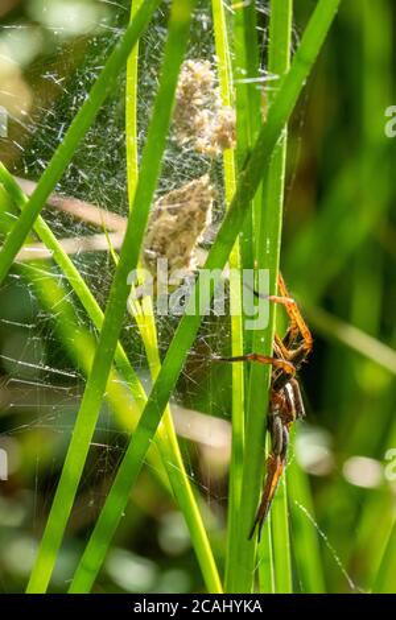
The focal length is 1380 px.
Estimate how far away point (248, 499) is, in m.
0.212
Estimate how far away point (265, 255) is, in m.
0.202
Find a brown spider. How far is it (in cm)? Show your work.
Position in the image: (281, 396)
Edge pixels: (260, 533), (281, 277)
Span in pixels = √((281 - 260)² + (533 - 277)²) = 257 px
Real span ≈ 4.3 cm
Distance = focal length · real span / span in pixels = 1380 · 4.3 / 257 = 23.1 cm
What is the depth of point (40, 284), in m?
0.250
